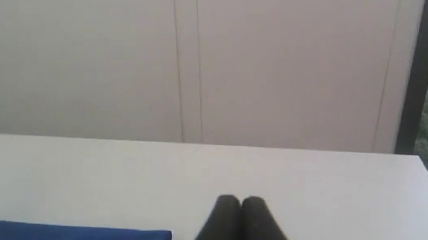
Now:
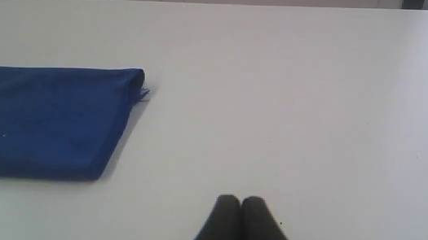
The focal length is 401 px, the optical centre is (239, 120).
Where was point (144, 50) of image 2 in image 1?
[170, 200]
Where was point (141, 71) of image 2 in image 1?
[169, 232]
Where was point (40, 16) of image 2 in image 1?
[81, 162]
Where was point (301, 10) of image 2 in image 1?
[304, 153]
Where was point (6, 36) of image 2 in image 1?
[53, 185]
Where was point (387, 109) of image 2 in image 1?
out of view
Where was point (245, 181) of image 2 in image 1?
out of view
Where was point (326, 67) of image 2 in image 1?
[326, 220]
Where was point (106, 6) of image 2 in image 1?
[137, 149]
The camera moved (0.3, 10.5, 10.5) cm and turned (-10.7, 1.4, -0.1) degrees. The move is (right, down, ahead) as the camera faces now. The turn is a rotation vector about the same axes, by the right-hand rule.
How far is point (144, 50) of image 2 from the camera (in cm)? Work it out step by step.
In image 1: (170, 200)
Lens distortion: small
With the camera's turn undone = (170, 200) rotated by (10.7, -1.4, 0.1) degrees = (161, 124)
Shift in y = 124 - 50 = 74 px
Pixels from centre = 124 - 120 = 4 px
Depth = (focal length × move down - pixels from centre × move ahead) / shift = (401 × 10.5 - 4 × 10.5) / 74 = (4210.5 - 42) / 74 = 4168.5 / 74 = 56.3 cm
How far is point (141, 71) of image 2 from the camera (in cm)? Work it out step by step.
In image 1: (169, 232)
Lens distortion: small
With the camera's turn undone = (169, 232) rotated by (10.7, -1.4, 0.1) degrees = (161, 155)
Shift in y = 155 - 71 = 84 px
Pixels from centre = 155 - 120 = 35 px
Depth = (focal length × move down - pixels from centre × move ahead) / shift = (401 × 10.5 - 35 × 10.5) / 84 = (4210.5 - 367.5) / 84 = 3843 / 84 = 45.8 cm
